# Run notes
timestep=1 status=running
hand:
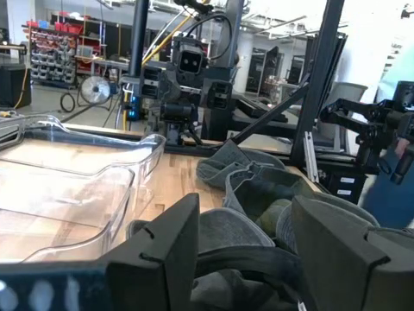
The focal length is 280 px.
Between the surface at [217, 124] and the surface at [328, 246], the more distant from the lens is the surface at [217, 124].
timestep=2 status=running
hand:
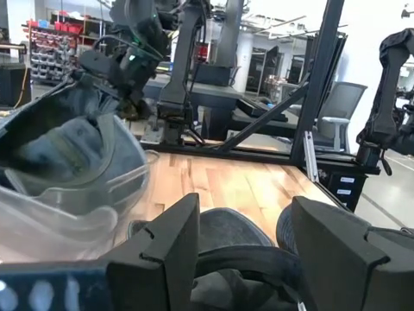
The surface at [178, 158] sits 76 centimeters from the camera.
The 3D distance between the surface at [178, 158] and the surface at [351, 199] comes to 60 centimeters.
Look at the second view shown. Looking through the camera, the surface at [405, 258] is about 6 centimeters away.
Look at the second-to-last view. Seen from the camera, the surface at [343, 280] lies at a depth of 7 centimeters.
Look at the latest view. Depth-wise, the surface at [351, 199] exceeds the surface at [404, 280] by 86 centimeters.
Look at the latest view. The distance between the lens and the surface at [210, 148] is 82 centimeters.
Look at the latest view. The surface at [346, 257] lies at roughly 7 centimeters from the camera.
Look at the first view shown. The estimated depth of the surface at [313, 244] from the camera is 9 centimeters.
